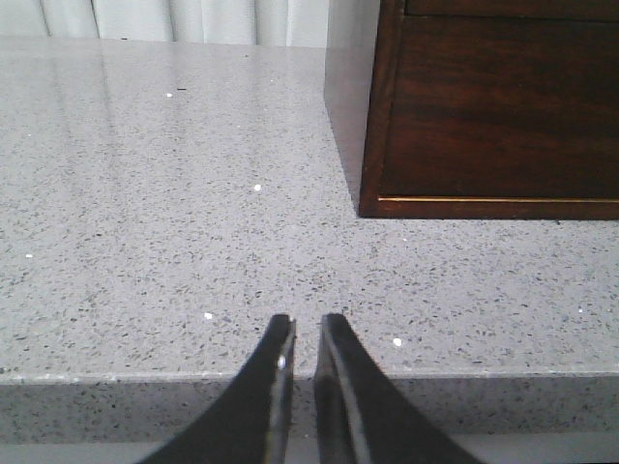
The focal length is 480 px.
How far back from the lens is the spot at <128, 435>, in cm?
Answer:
Approx. 19.9 cm.
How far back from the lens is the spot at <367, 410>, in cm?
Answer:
Approx. 7.4 cm.
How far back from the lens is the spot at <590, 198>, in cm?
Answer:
Approx. 29.5 cm.
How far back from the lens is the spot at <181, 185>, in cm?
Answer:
Approx. 33.1 cm.
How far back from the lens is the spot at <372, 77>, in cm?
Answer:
Approx. 25.5 cm.
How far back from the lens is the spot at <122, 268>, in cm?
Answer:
Approx. 24.8 cm.
